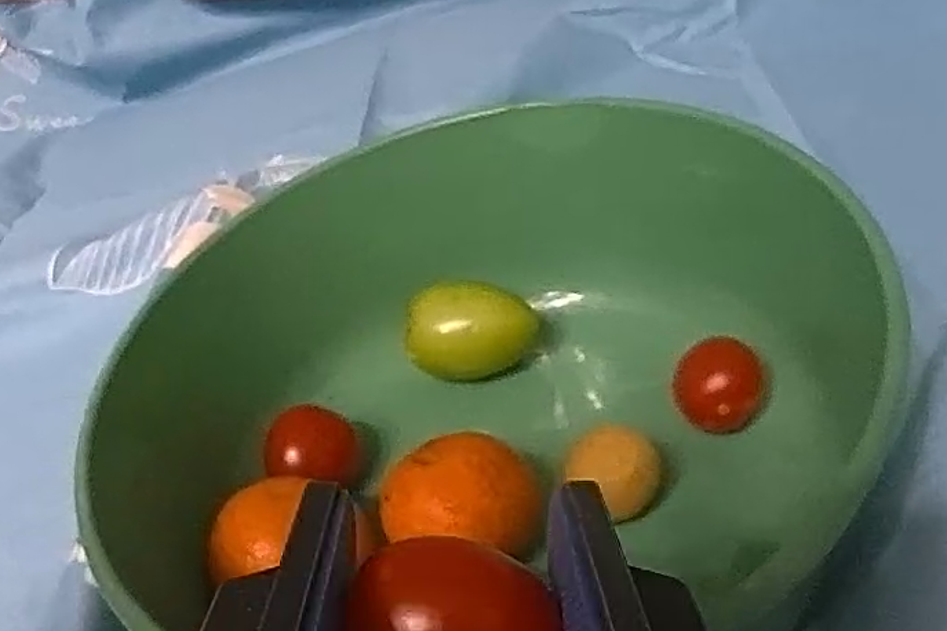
[request] If this image were projected onto a thin translucent screen, which side of the yellow-green fruit seen at 636,471 would the green fruit seen at 467,328 seem to be on, left or right, to someone standing beside the projector?
[reply] Left.
[request] Rotate this image 180 degrees: would the yellow-green fruit seen at 636,471 then appear lower than the green fruit seen at 467,328?
[reply] No.
[request] To tow the green fruit seen at 467,328 over to the yellow-green fruit seen at 636,471, which way should the robot drag it, right or left?
[reply] Right.
[request] Which of the yellow-green fruit seen at 636,471 or the green fruit seen at 467,328 has the larger y coordinate if y increases upward in the image?
[reply] The green fruit.
